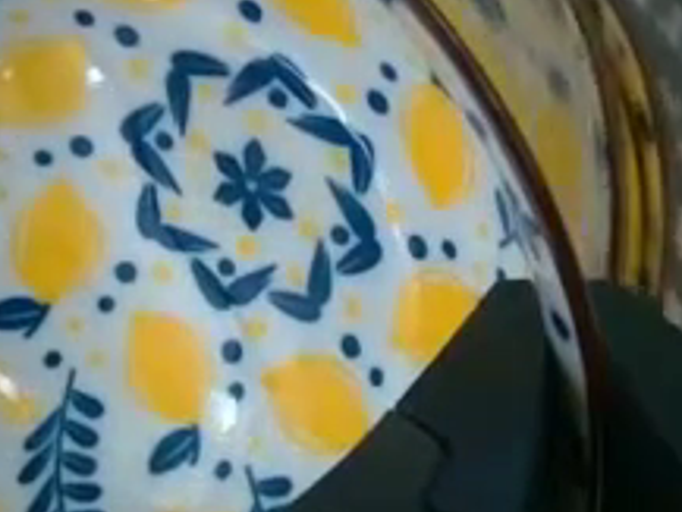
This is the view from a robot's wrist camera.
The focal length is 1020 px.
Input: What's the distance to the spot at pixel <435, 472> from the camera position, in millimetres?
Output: 67 millimetres.
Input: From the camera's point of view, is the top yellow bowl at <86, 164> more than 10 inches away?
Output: No.
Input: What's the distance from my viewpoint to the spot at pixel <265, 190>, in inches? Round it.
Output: 6 inches.
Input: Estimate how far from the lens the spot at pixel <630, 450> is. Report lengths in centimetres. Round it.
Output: 8 centimetres.
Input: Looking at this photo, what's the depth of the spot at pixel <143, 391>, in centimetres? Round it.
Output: 15 centimetres.
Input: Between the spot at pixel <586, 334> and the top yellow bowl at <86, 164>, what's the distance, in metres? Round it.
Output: 0.09 metres.
